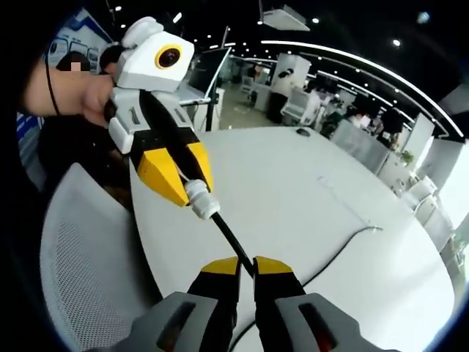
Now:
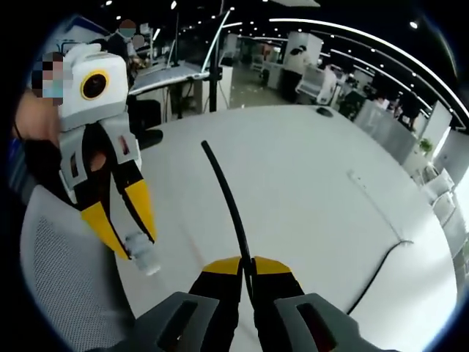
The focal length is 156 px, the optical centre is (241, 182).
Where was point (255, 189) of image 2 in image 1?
[244, 185]
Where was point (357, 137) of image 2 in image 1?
[331, 152]
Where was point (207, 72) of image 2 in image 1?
[209, 98]
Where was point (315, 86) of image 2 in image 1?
[299, 108]
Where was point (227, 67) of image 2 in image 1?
[221, 91]
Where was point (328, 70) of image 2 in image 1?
[313, 93]
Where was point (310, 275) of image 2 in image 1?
[286, 241]
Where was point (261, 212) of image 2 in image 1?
[249, 199]
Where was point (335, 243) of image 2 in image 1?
[304, 222]
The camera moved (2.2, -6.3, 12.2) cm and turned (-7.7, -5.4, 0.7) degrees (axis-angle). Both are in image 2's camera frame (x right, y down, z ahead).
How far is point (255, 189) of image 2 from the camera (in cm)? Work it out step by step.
Match in image 1: (244, 185)
Lens distortion: small
Corrected for the turn = (244, 185) rotated by (7.7, 5.4, -0.7) degrees = (259, 164)
Disparity in y = 164 - 189 = -25 px
Pixels from centre = 164 - 182 = -18 px
Depth = (focal length * move down - pixels from centre * move ahead) / disparity = (156 * (-6.3) - (-18) * 12.2) / (-25) = (-982.8 - (-219.6)) / (-25) = -763.2 / (-25) = 30.5 cm
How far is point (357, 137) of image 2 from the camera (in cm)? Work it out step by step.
Match in image 1: (331, 152)
Lens distortion: too large to triangulate
Estimated depth ~ 60.6 cm
